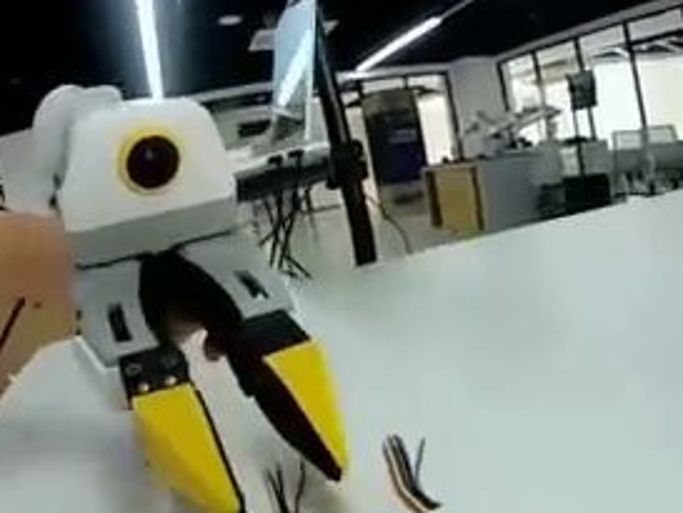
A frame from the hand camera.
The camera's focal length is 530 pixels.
Query: Find the depth of pixel (83, 264).
Result: 0.7 ft
Query: I need to know: is pixel (566, 126) nearer the camera than pixel (16, 236) is? True or false?
Result: false
Query: Depth to pixel (106, 26), please.
Result: 12.2 ft
Query: Let me know the depth of pixel (524, 178).
Result: 16.6 ft
Query: From where this photo was taken, how far away is pixel (521, 309)?
Result: 1.3 ft
Query: Report the point-to-point distance between pixel (521, 309) and pixel (439, 81).
Result: 19.2 ft
Query: In this picture, how far from the camera is pixel (439, 81)?
Result: 18.9 ft
Query: Next, the distance between pixel (524, 178) and pixel (83, 264).
Result: 17.3 ft
